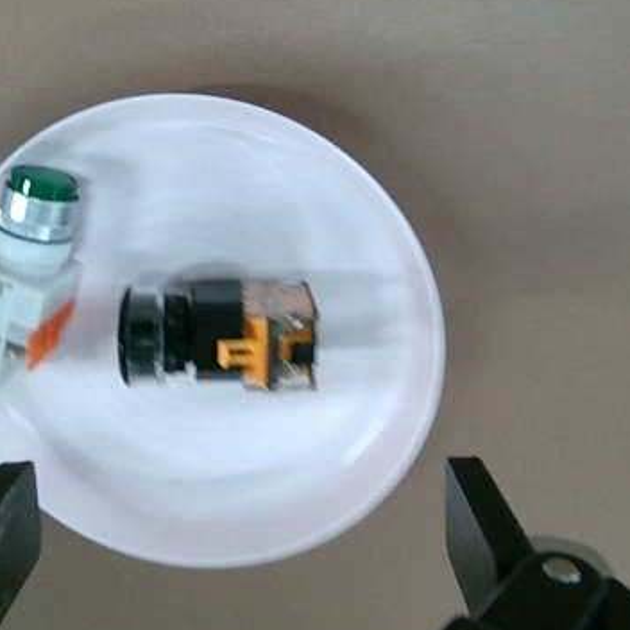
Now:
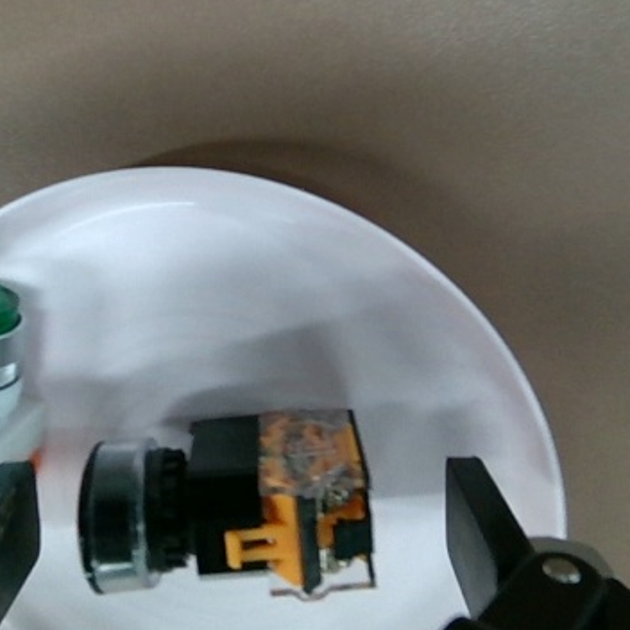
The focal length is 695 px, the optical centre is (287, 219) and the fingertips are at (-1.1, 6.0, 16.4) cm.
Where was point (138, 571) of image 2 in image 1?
[156, 370]
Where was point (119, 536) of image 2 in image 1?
[146, 344]
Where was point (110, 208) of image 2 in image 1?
[150, 123]
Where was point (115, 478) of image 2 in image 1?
[144, 308]
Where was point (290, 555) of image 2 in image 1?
[260, 362]
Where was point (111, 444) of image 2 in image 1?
[139, 288]
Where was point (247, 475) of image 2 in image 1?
[235, 304]
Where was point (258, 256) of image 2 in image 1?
[253, 168]
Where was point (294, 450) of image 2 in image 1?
[266, 298]
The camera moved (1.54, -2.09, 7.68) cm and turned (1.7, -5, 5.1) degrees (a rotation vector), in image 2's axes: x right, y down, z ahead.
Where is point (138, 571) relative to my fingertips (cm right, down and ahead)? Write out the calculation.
Match in image 1: (156, 370)
Lens distortion: small
With the camera's turn undone = (156, 370) rotated by (-1.7, 5, -5.1) degrees = (232, 398)
Parallax in y = 398 − 571 = -173 px
Pixels from centre = 398 − 219 = 179 px
Depth = (focal length × move down − pixels from centre × move ahead) / parallax = (695 × (-2.09) − 179 × 7.68) / (-173) = (-1452.55 − 1374.72) / (-173) = -2827.27 / (-173) = 16.3 cm
Right of the camera = (x − centre x) × depth / focal length = (138 − 287) × 16.3 / 695 = -3.5 cm
Down from the camera = (y − centre y) × depth / focal length = (571 − 219) × 16.3 / 695 = 8.3 cm
Offset = (right, down, depth) − fingertips = (-3.5, 8.3, 16.3) − (-1.1, 6.0, 16.4) = (-2.4, 2.3, -0.1) cm
Between the fingers? no
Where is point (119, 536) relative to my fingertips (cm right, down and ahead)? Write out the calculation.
Match in image 1: (146, 344)
Lens distortion: small
With the camera's turn undone = (146, 344) rotated by (-1.7, 5, -5.1) degrees = (220, 373)
Parallax in y = 373 − 536 = -163 px
Pixels from centre = 373 − 219 = 154 px
Depth = (focal length × move down − pixels from centre × move ahead) / parallax = (695 × (-2.09) − 154 × 7.68) / (-163) = (-1452.55 − 1182.72) / (-163) = -2635.27 / (-163) = 16.2 cm
Right of the camera = (x − centre x) × depth / focal length = (119 − 287) × 16.2 / 695 = -3.9 cm
Down from the camera = (y − centre y) × depth / focal length = (536 − 219) × 16.2 / 695 = 7.4 cm
Offset = (right, down, depth) − fingertips = (-3.9, 7.4, 16.2) − (-1.1, 6.0, 16.4) = (-2.8, 1.4, -0.2) cm
Between the fingers? maybe
